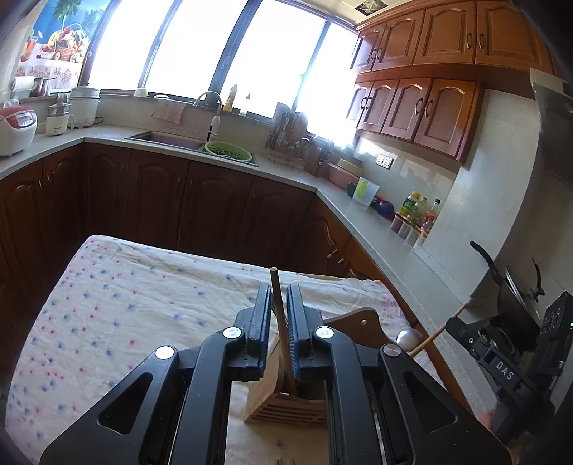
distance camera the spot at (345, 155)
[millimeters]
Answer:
Somewhere near 1715 mm.
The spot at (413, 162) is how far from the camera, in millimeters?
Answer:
Maybe 1179 mm.
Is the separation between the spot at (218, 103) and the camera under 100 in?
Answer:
yes
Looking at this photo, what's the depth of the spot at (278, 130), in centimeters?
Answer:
135.6 cm.
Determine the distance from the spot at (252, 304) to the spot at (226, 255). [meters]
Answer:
~1.005 m
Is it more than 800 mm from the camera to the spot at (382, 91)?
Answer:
yes
